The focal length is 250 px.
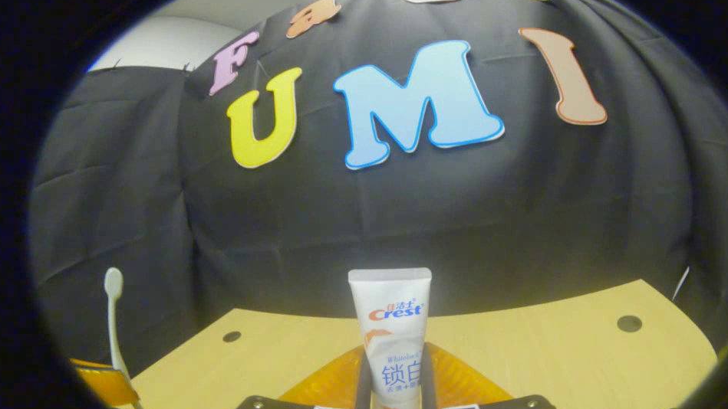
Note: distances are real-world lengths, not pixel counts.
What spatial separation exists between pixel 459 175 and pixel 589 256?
1.108 feet

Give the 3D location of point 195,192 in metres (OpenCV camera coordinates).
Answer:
(-0.677, -0.081, 0.807)

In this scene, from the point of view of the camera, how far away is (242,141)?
67.7 centimetres

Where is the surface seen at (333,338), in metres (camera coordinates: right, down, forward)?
(-0.066, 0.280, 0.394)

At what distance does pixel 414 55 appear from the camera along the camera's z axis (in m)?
0.455

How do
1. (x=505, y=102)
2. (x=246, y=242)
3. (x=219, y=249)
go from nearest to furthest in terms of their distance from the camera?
(x=505, y=102) → (x=246, y=242) → (x=219, y=249)

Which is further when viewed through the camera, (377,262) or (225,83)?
(225,83)

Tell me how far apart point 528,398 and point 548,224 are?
17.11 inches

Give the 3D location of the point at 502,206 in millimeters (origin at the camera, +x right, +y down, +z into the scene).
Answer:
(255, -3, 402)

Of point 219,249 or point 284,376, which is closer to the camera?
point 284,376

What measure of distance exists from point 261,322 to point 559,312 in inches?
24.89

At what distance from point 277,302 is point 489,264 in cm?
60.7

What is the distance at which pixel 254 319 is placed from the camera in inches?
19.90

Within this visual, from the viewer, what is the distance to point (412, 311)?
0.333 ft

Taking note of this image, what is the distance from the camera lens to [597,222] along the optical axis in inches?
12.42

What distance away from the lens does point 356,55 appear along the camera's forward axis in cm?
51.6

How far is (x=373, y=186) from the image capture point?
20.10 inches

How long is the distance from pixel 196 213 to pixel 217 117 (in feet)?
1.381

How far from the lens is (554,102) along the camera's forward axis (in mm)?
331

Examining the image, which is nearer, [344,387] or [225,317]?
[344,387]

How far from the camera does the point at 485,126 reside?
0.404 meters

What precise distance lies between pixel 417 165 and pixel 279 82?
0.514 metres

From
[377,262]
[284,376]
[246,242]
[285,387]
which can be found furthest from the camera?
[246,242]
